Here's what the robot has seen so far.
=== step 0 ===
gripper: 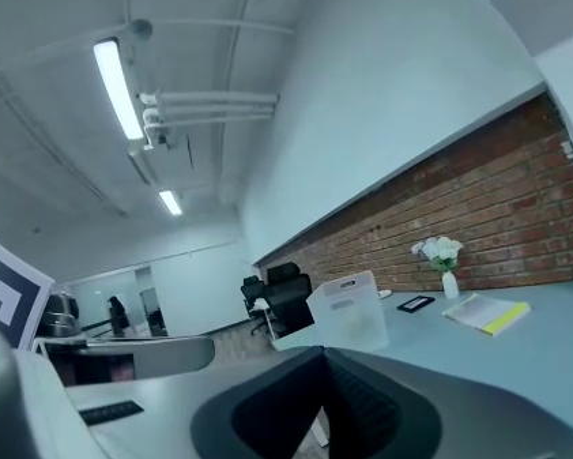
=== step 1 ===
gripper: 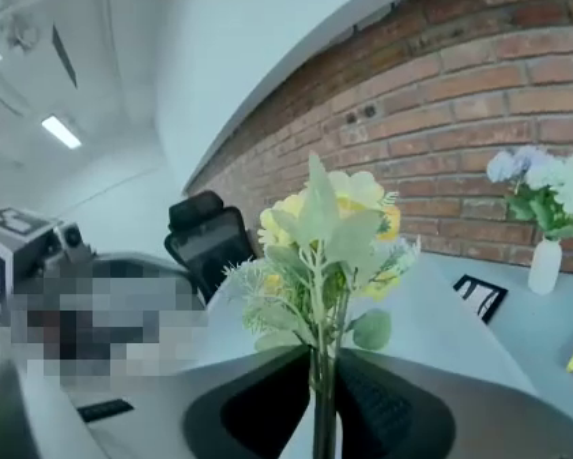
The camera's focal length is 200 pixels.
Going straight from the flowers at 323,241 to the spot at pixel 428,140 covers 479 millimetres.
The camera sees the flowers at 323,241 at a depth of 114 millimetres.
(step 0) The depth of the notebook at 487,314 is 419 millimetres.
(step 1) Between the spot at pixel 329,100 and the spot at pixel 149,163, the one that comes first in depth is the spot at pixel 329,100.
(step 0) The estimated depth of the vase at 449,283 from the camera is 701 millimetres.
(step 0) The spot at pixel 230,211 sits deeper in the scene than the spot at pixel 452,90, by 4732 millimetres.
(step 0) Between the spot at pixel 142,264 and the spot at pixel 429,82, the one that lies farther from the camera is the spot at pixel 142,264.
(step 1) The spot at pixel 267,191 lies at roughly 1207 millimetres from the camera.
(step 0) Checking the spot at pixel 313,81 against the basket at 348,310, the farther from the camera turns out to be the spot at pixel 313,81.
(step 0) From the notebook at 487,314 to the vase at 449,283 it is 297 millimetres.
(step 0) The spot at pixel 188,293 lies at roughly 4457 millimetres from the camera.
